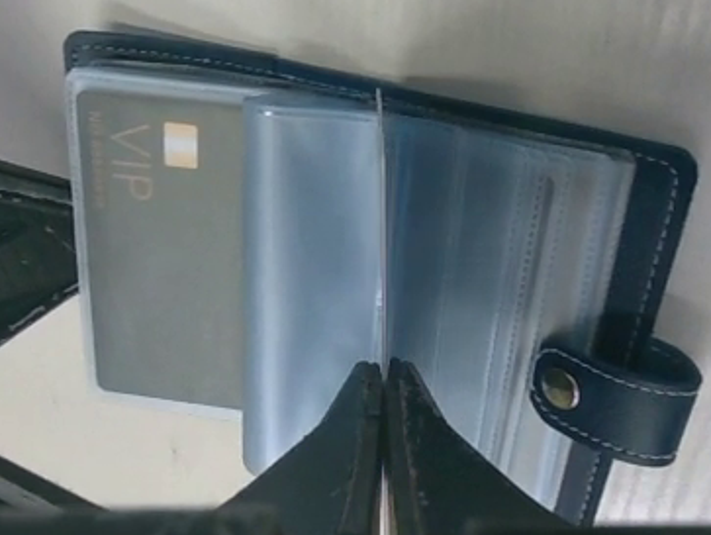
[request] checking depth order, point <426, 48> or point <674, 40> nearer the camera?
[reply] Point <674, 40>.
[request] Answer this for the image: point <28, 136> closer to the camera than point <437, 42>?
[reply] No.
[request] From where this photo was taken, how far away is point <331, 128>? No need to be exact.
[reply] Approx. 6 in.
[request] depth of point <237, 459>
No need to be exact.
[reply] Approx. 10 in.
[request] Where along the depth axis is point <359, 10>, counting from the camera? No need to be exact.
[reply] Approx. 7 in.
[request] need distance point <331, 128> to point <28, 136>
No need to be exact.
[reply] Approx. 5 in.
